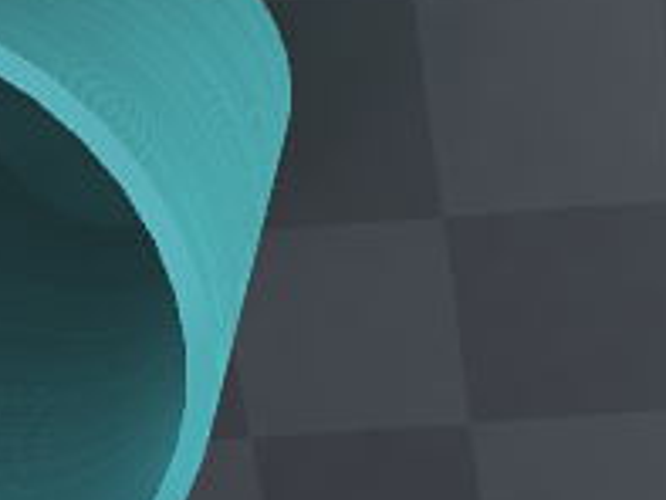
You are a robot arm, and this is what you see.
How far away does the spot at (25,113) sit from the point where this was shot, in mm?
250 mm

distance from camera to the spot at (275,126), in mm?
220 mm

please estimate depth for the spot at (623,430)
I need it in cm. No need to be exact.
26 cm

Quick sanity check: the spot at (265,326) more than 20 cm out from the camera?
yes

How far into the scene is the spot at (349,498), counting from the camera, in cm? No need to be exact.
27 cm

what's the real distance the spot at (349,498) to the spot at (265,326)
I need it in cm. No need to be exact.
4 cm

